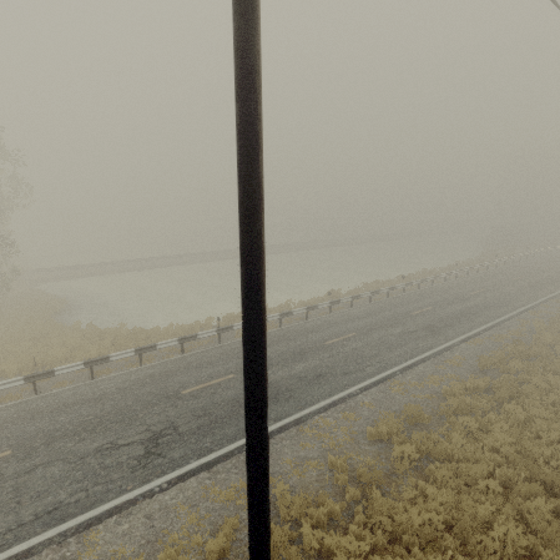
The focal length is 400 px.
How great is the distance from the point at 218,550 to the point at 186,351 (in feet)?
38.3

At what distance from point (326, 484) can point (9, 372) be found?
44.2 feet

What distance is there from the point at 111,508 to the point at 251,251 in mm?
7598

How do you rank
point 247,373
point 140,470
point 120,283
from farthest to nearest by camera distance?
point 120,283 → point 140,470 → point 247,373

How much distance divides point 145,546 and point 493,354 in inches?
618

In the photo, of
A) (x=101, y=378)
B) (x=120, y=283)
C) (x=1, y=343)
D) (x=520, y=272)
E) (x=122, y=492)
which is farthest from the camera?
(x=120, y=283)

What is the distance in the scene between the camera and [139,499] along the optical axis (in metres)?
8.42

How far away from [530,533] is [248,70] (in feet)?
32.3

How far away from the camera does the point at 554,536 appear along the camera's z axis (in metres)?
7.33

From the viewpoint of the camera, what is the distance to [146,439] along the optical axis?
1053 cm

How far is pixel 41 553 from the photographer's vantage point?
7000 millimetres

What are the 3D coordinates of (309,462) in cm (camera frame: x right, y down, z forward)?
(75, 469, 985)

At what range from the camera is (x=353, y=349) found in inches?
688

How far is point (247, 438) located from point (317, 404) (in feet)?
29.5

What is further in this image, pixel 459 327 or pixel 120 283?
pixel 120 283

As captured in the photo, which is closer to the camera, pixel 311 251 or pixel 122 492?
pixel 122 492

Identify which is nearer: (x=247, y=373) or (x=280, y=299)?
(x=247, y=373)
